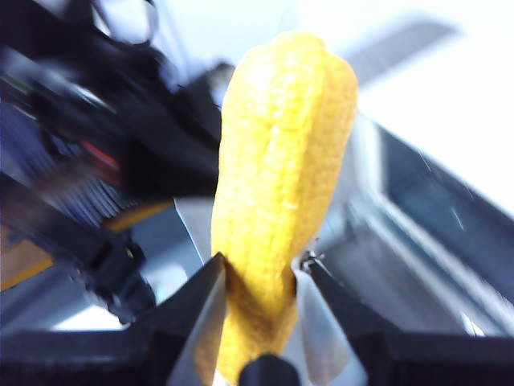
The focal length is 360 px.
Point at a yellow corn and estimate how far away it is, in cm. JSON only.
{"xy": [281, 161], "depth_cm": 10.2}
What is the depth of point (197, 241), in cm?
63.3
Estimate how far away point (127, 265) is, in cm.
46.3
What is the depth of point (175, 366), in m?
0.072
